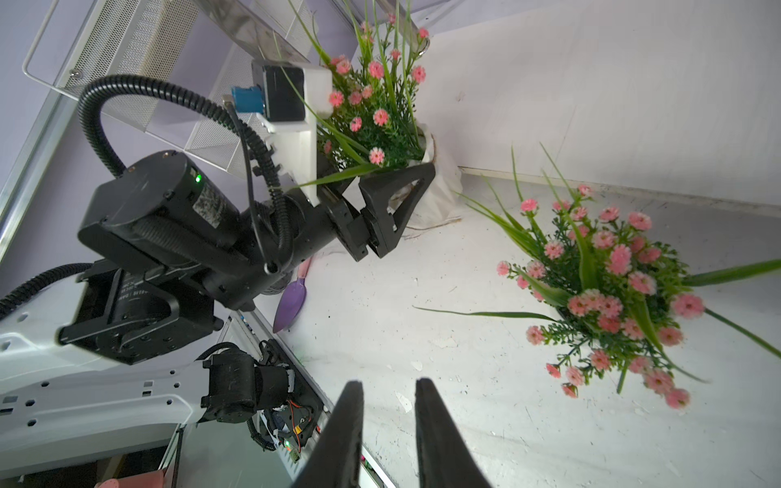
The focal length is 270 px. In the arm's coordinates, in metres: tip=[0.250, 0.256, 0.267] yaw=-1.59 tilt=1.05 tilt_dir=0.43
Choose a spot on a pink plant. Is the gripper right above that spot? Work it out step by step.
Pink plant: at (641, 282)
Where the gripper would land: (537, 384)
Offset right in the picture: about 0.086 m
Offset up in the picture: about 0.046 m
Picture right, in the arm's axes = (cos(yaw), sin(yaw)) = (cos(-1.59), sin(-1.59)) = (-0.019, -1.000)
Picture up, in the arm's axes = (-sin(yaw), cos(yaw)) = (1.000, -0.019)
Move = offset right * picture right + offset up * picture up = 0.086 * (-0.019, -1.000) + 0.046 * (1.000, -0.019) = (0.044, -0.087) m
Goal = tip + move = (0.250, 0.256) + (0.044, -0.087) = (0.294, 0.169) m
Distance to move = sqrt(0.044^2 + (-0.087)^2) = 0.097 m
Lined up (within 0.02 m)? 0.097 >= 0.02, so no
